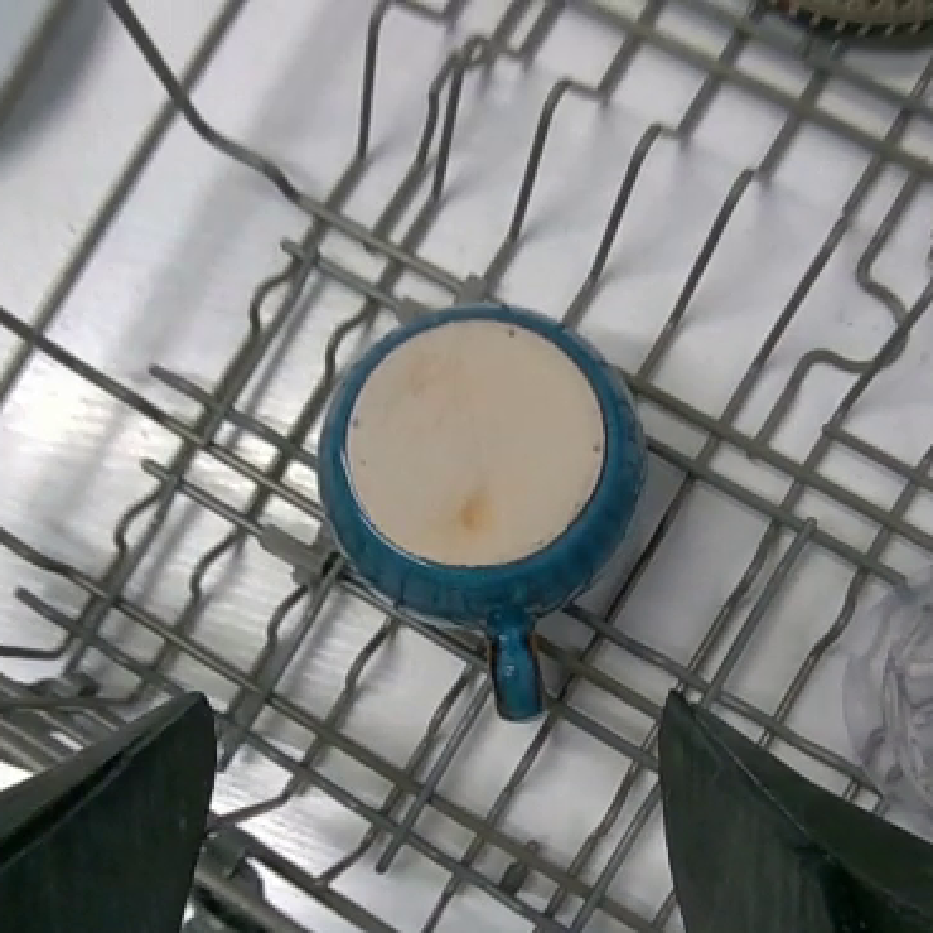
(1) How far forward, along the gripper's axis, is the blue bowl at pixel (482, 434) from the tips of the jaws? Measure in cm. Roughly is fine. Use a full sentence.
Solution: The axial distance from the jaws to the blue bowl at pixel (482, 434) is 10 cm.
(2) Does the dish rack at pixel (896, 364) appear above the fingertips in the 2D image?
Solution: Yes.
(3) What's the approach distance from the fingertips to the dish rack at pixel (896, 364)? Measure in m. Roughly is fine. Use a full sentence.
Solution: The fingertips would draw level with the dish rack at pixel (896, 364) after a forward move of 0.17 m.
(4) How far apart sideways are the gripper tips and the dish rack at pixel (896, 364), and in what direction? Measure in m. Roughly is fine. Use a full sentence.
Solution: The TCP must translate sideways to align with the dish rack at pixel (896, 364), by 0.14 m to the right.
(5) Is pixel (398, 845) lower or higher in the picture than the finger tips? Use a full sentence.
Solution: In the picture, pixel (398, 845) appears lower than the finger tips.
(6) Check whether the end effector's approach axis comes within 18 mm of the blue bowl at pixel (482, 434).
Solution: no
